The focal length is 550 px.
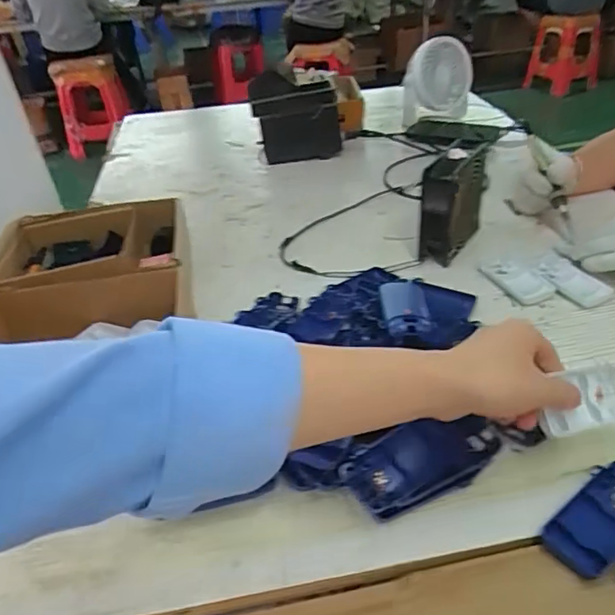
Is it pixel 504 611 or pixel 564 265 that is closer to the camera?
pixel 504 611

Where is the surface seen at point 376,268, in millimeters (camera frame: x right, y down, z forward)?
(85, -47, 668)

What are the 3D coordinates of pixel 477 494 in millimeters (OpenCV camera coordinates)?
(130, 143, 403)

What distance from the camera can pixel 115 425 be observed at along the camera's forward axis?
248 mm

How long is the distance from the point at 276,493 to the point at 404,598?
0.124 m

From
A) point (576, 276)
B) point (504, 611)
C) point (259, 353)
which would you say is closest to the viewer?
point (259, 353)

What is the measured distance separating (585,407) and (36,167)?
2.941 ft

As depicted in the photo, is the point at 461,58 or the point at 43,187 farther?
the point at 461,58

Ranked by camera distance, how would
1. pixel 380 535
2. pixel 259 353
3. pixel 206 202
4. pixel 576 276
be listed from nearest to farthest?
1. pixel 259 353
2. pixel 380 535
3. pixel 576 276
4. pixel 206 202

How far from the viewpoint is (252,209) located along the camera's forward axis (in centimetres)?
87.5

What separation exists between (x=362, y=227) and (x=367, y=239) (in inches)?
1.60

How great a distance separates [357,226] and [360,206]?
54mm

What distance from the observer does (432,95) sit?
114.5 centimetres

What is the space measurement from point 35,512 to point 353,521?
0.232m

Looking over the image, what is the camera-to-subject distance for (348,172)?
0.961m

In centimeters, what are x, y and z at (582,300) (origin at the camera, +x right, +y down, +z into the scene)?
(30.5, -0.7, 58.7)

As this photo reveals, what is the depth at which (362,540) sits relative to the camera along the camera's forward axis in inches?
15.13

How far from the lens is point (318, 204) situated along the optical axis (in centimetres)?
85.1

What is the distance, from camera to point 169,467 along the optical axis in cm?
26.5

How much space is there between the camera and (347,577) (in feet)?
1.201

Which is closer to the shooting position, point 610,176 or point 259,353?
point 259,353

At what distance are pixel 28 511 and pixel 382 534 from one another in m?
0.243

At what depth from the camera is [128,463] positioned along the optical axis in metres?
0.253
